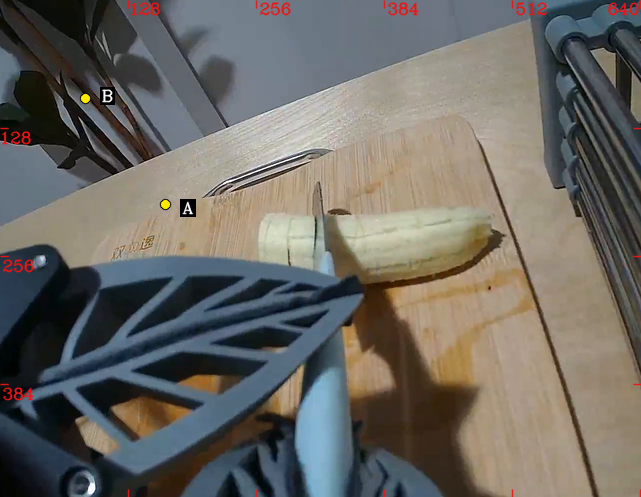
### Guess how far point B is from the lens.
roughly 1277 mm

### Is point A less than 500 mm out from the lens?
yes

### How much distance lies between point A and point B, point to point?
roughly 1111 mm

